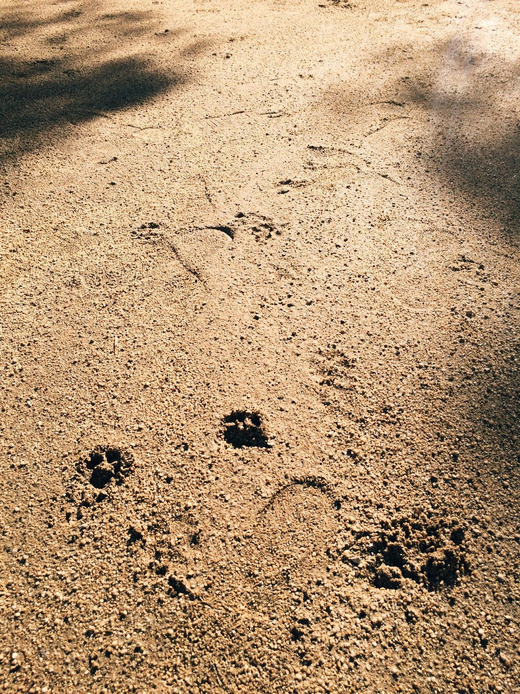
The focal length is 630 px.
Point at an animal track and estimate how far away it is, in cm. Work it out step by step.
Location: (106, 466)
Edge pixels: (79, 472), (133, 459)
Span in pixels = √((133 - 79)² + (472 - 459)²) = 56 px
Real span ≈ 6.0 cm
Depth = focal length × real span / span in pixels = 630 × 6.0 / 56 = 67.5 cm
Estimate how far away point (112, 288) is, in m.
0.85
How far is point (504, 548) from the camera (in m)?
0.62
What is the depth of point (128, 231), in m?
0.93
